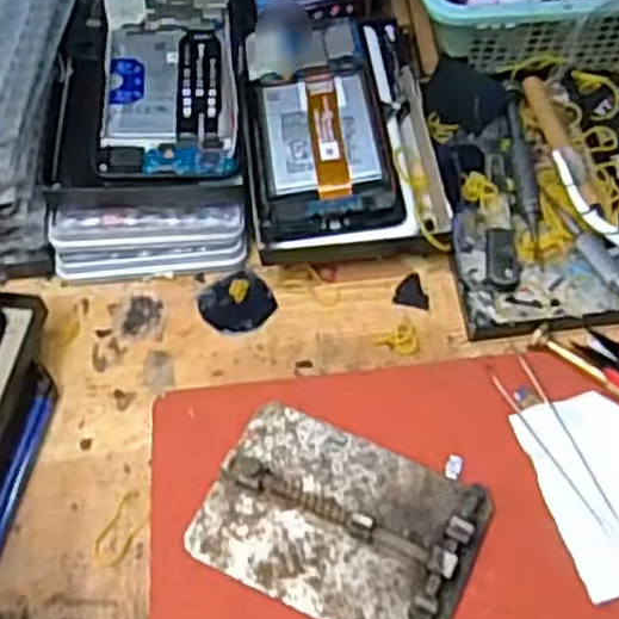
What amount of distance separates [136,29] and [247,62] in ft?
0.213

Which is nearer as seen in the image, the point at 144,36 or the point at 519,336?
the point at 519,336

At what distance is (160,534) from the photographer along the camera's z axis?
0.413 metres

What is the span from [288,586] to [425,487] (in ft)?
0.242

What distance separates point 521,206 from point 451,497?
0.167 metres

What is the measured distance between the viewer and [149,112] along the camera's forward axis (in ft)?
1.577

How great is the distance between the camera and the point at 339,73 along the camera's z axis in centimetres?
51.1

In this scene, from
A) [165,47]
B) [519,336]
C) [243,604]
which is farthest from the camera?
[165,47]

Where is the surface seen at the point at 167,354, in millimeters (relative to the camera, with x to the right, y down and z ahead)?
(-71, 22, 467)

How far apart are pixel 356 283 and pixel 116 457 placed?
149 mm

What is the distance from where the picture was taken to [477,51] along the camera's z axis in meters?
0.525

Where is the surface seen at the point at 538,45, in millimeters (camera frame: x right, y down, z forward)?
(133, -153, 515)

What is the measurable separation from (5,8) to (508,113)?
0.278 metres

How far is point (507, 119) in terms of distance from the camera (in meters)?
0.519

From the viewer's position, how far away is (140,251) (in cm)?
47.8

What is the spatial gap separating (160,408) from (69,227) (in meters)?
0.102

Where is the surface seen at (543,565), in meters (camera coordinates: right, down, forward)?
(0.101, 0.110, 0.398)

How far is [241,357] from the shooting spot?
46.2 centimetres

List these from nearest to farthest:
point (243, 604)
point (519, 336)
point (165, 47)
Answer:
point (243, 604), point (519, 336), point (165, 47)

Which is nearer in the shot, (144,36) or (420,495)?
(420,495)

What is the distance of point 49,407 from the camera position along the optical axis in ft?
1.477

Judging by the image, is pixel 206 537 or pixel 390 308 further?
pixel 390 308

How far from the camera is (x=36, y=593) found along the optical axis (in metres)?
0.407
